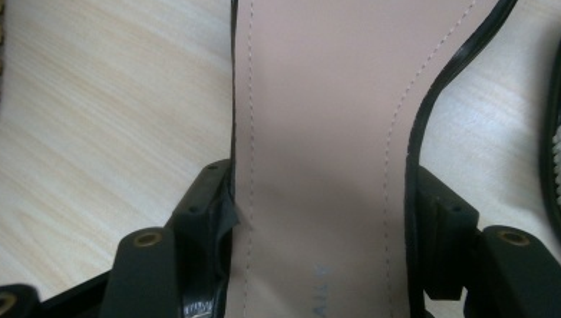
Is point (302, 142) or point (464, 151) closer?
point (302, 142)

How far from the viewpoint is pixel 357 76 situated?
8.3cm

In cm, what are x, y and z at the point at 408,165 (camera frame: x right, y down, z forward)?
(3.3, 0.2, 8.0)

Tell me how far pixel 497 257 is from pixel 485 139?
7.7 cm

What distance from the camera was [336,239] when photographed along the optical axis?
0.080 m

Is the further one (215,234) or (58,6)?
(58,6)

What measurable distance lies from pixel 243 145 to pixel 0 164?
16.9 centimetres

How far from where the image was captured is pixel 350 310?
0.077 meters

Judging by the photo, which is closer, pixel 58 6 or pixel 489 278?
pixel 489 278

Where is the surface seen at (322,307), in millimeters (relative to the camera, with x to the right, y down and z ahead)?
(10, 37, 78)

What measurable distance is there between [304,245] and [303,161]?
0.022 meters

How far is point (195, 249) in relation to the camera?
7.0 centimetres

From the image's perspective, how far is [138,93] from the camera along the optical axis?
155 millimetres

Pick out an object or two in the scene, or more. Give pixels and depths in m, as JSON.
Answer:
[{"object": "sandal", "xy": [316, 131], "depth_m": 0.084}]

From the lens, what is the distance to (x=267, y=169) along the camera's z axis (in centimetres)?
8.5

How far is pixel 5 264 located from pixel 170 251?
175 mm

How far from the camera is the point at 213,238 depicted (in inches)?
2.88

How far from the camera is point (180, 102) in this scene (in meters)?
0.150
